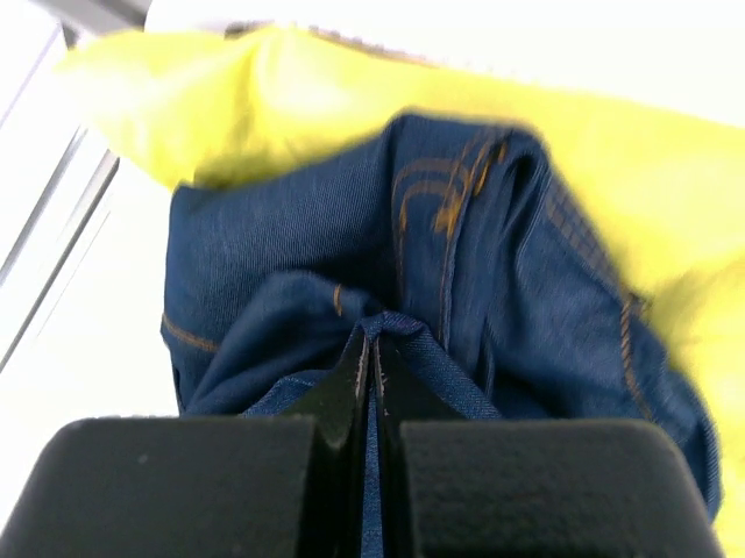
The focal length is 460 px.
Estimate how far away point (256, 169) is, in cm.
20.2
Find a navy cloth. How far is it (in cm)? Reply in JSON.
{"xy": [440, 237], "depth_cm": 14.3}
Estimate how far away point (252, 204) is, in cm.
17.6
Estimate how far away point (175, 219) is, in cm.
19.4
